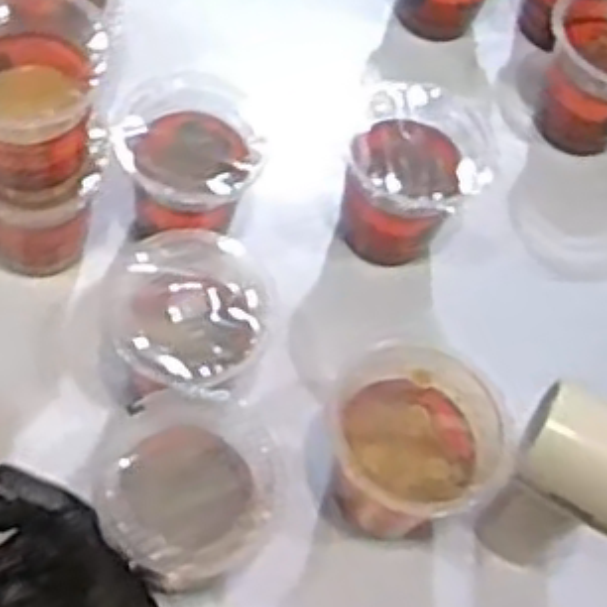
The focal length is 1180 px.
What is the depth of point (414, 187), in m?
0.696
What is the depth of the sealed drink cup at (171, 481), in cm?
61.6
